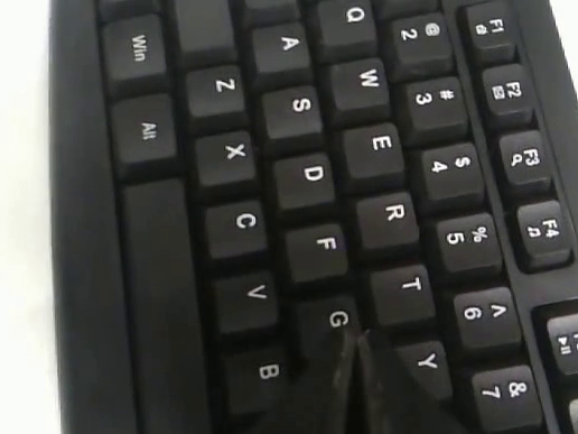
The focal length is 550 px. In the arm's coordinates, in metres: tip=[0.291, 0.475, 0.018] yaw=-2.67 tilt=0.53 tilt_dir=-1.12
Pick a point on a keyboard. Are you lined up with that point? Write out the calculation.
Keyboard: at (283, 173)
Spot straight below the gripper: (353, 396)
Error right in the picture: about -0.019 m
Error up in the picture: about 0.055 m
Picture right, in the arm's axes = (cos(yaw), sin(yaw)) = (cos(-2.67), sin(-2.67)) = (-0.891, -0.454)
Picture up, in the arm's axes = (-sin(yaw), cos(yaw)) = (0.454, -0.891)
Move = error right * picture right + error up * picture up = -0.019 * (-0.891, -0.454) + 0.055 * (0.454, -0.891) = (0.042, -0.040) m
Goal = tip + move = (0.291, 0.475) + (0.042, -0.040) = (0.333, 0.435) m
Distance to move = sqrt(0.042^2 + (-0.040)^2) = 0.058 m
Lined up (within 0.02 m)? 0.058 >= 0.02, so no
